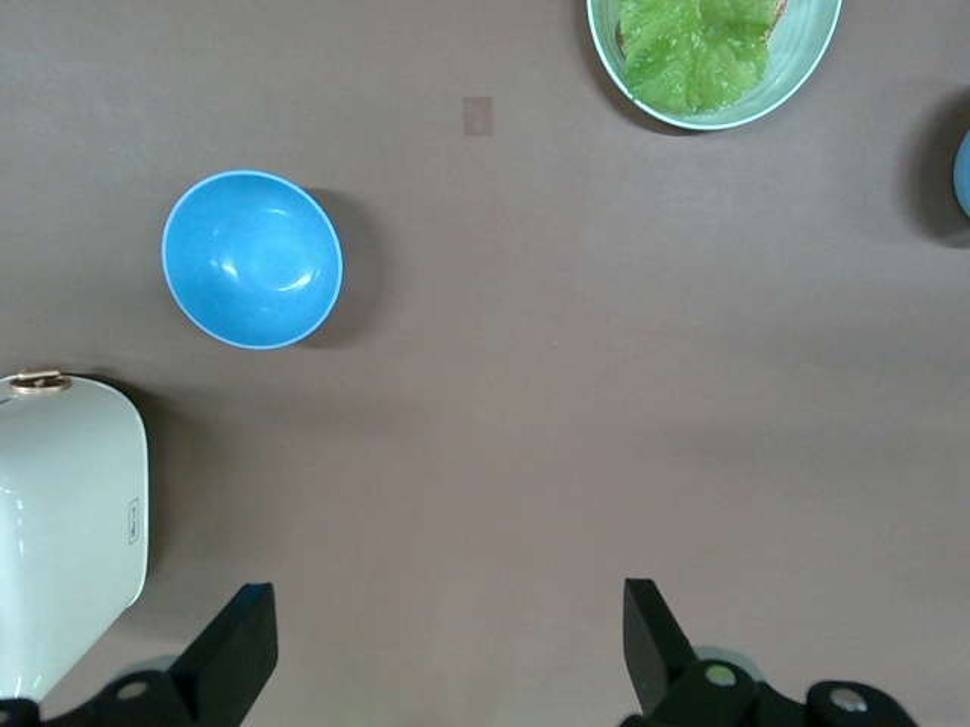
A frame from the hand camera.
**Question:** After a quarter turn to the left, which edge would the blue bowl @ 250,249 be closer to, the bottom or top?
Options: bottom | top
**Answer:** bottom

**Question:** With the gripper at the image centre, which of its sides is less likely to bump the white toaster, right or left?
Options: left | right
**Answer:** right

